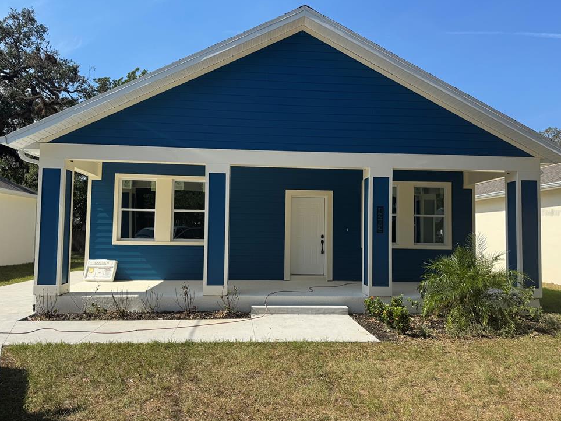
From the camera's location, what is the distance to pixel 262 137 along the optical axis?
26.7 ft

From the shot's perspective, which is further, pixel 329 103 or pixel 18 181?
pixel 18 181

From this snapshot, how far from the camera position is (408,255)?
10.7 metres

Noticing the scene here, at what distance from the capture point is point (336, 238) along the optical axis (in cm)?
1064

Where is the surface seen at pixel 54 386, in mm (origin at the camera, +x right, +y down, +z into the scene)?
(-2413, 1874, 4348)

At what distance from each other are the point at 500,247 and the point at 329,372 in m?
13.9

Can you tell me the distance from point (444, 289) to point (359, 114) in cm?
374

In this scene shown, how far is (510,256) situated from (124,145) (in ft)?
26.6

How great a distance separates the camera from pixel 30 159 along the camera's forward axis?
841cm

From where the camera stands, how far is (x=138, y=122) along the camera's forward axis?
794 cm

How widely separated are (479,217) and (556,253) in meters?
4.27

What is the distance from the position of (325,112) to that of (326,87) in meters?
0.52

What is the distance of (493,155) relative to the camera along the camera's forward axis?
8495mm

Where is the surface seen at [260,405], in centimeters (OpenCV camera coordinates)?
(-20, 190, 399)

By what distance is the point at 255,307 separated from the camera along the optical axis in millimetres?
7915

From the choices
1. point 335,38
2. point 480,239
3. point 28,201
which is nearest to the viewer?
point 335,38

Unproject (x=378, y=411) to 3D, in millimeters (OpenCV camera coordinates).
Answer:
(926, 1906, 3877)

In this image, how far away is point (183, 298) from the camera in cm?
796

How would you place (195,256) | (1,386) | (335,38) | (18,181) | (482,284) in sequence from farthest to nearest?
(18,181), (195,256), (335,38), (482,284), (1,386)

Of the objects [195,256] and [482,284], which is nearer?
[482,284]

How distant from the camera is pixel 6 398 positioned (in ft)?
13.3

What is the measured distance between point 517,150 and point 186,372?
25.5 ft

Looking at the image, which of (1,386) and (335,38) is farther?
(335,38)
